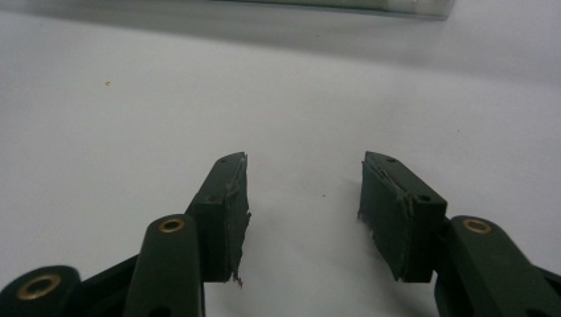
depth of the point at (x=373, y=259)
About 10.2 centimetres.
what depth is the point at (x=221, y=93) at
16.7 centimetres, roughly.
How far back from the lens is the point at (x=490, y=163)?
Looks like 11.1 centimetres.
